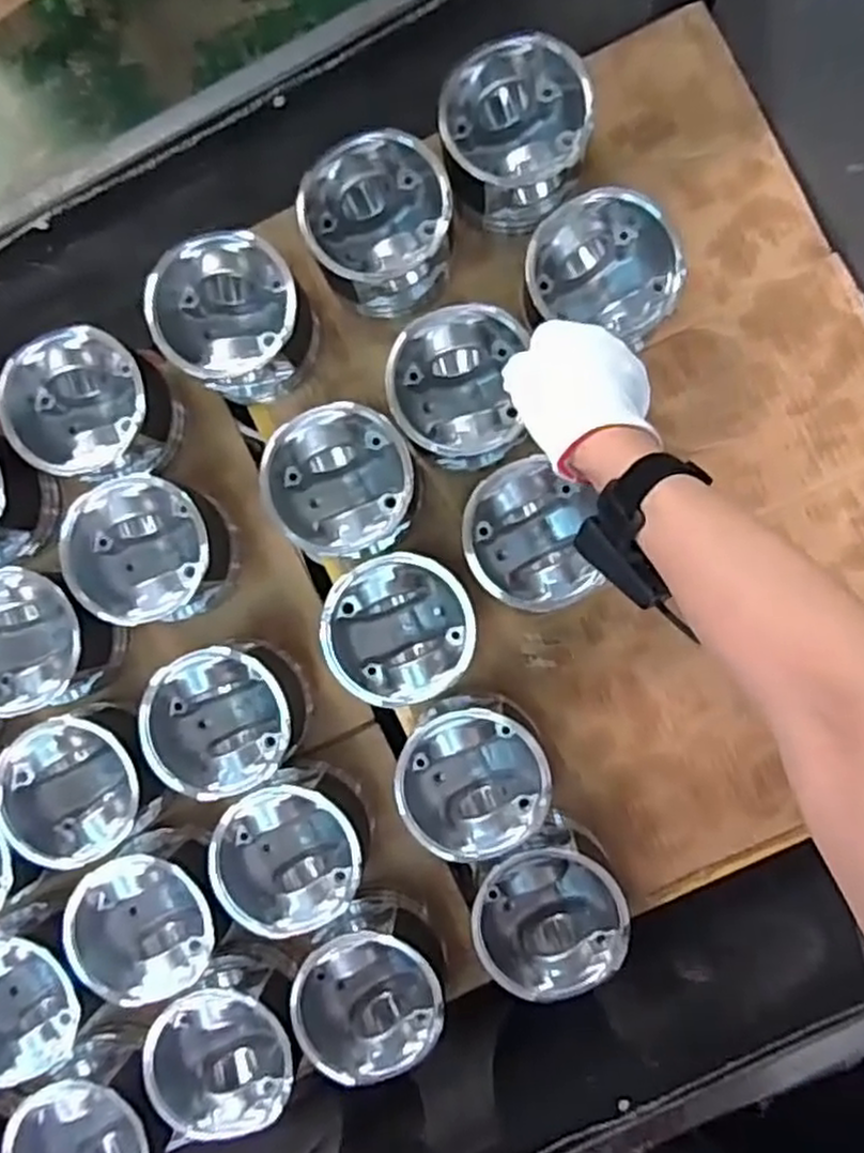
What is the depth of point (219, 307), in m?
0.584
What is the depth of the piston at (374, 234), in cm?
62.2
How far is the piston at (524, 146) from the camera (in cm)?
60.4
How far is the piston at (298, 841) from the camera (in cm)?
62.2
